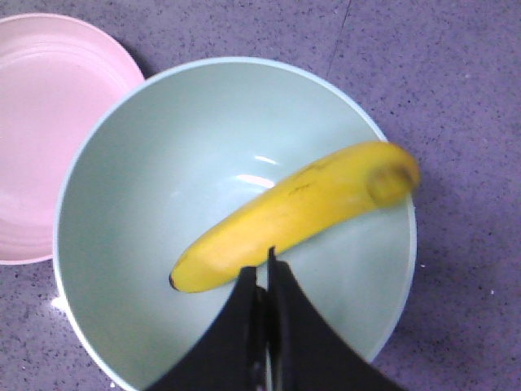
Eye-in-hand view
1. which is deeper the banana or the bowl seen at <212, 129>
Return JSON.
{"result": "bowl"}
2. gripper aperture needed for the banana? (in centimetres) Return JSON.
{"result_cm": 3.8}
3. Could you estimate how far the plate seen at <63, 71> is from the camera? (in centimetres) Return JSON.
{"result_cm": 34.0}
